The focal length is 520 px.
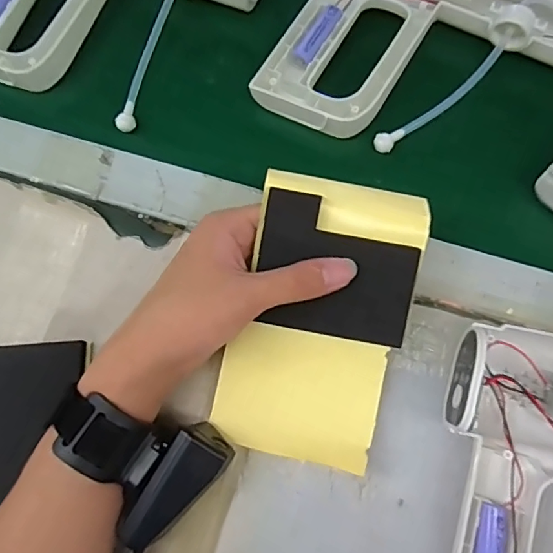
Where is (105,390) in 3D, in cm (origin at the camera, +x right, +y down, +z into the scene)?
(-9.1, 6.0, 28.1)

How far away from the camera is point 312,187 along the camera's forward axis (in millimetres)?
297

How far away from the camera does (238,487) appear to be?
325 millimetres

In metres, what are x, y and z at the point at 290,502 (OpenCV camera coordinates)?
(0.009, 0.137, 0.325)

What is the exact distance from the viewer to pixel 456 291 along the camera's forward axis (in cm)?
34.2

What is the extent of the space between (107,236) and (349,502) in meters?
0.237

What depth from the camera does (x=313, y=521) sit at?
32.3 cm

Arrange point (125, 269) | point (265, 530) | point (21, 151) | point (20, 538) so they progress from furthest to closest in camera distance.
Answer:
point (21, 151) > point (125, 269) > point (265, 530) > point (20, 538)

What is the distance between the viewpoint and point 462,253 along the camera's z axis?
360 mm

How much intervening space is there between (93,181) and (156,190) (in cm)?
4.6

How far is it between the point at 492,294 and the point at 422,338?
0.059m

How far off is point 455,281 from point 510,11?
19.5 cm

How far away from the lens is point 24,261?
0.370m

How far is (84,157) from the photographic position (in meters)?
0.381

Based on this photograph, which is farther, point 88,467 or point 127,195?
point 127,195

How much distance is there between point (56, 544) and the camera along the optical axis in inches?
10.85

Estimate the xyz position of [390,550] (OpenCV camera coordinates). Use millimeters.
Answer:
(68, 161, 315)

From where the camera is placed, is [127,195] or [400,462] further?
[127,195]

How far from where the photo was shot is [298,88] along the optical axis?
14.51 inches

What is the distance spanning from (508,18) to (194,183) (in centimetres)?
25.3

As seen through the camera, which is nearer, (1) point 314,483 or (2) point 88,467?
(2) point 88,467

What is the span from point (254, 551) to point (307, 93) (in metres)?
0.304

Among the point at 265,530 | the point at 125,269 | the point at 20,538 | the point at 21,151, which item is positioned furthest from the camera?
the point at 21,151
